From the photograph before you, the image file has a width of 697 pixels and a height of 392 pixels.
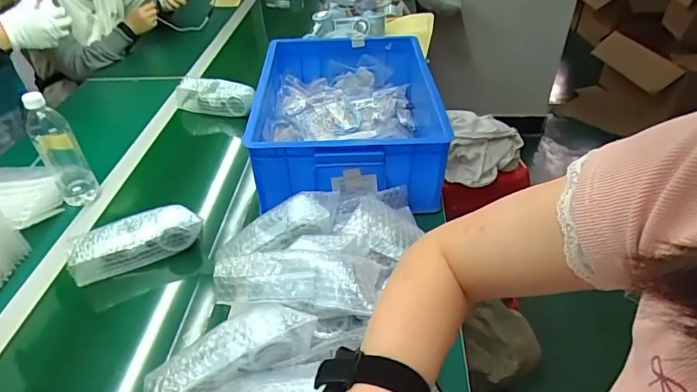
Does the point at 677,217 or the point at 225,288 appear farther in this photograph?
the point at 225,288

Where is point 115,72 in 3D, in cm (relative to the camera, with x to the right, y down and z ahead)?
(-71.2, -37.6, 142.3)

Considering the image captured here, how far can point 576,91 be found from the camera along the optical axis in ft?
7.976

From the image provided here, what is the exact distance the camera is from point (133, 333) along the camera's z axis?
0.834m

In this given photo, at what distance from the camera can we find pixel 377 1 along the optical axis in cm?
144.5

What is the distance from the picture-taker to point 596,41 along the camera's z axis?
2.519 metres

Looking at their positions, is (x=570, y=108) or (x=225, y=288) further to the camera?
(x=570, y=108)

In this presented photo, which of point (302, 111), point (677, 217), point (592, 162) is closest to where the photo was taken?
point (677, 217)

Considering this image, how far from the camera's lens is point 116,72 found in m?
1.423

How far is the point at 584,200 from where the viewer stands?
0.262 metres

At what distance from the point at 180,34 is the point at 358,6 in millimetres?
694

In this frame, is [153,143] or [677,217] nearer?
[677,217]

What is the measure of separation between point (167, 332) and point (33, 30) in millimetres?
693

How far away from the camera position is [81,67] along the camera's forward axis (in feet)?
4.504

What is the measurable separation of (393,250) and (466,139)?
0.621 metres

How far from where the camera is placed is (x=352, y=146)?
0.745m

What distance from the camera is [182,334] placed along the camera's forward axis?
0.670m

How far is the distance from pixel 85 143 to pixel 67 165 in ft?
1.641

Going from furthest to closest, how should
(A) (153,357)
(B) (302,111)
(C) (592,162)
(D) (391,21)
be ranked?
(D) (391,21) > (B) (302,111) > (A) (153,357) > (C) (592,162)

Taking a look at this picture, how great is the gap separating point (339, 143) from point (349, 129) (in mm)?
188

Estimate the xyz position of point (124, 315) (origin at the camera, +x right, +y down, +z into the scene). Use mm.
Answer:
(-389, 208, 810)

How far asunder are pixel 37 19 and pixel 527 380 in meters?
1.450

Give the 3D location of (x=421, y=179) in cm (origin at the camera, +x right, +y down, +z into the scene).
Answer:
(12.5, -2.9, 79.9)
